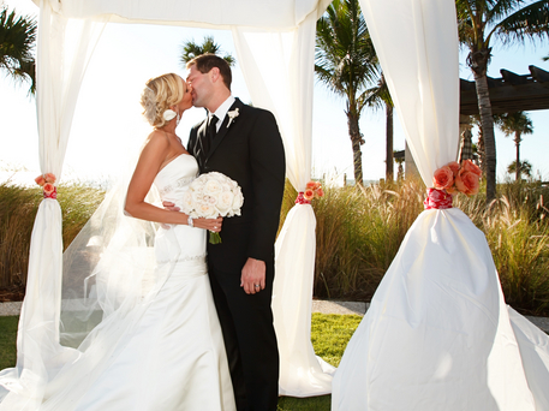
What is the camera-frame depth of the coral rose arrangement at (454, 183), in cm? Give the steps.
Edge pixels: (424, 202), (481, 170)
Real span across the view: about 29.4 cm
Span in the image = sqrt((481 - 424)^2 + (202 - 170)^2) = 65 px
Focal length: about 550 px
Depth = focal length * real span / span in the image = 550 * 29.4 / 65 = 248.8 cm
